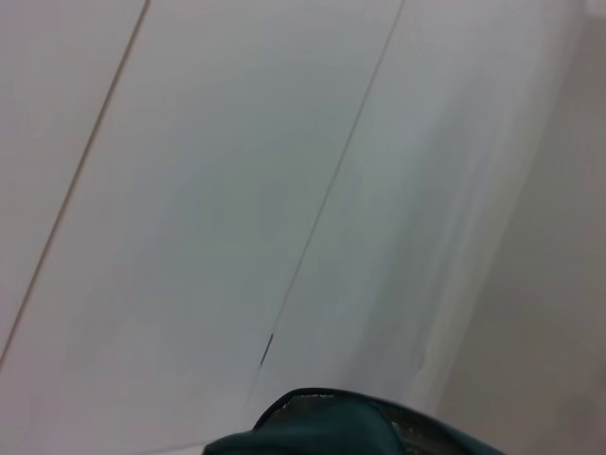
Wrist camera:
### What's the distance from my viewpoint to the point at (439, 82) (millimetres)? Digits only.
886

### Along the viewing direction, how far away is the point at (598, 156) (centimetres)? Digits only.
141.3

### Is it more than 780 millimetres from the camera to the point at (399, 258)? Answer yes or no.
yes

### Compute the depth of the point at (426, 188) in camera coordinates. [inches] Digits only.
39.1

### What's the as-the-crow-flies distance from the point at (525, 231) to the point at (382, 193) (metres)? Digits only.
0.749

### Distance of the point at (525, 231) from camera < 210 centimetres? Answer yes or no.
yes

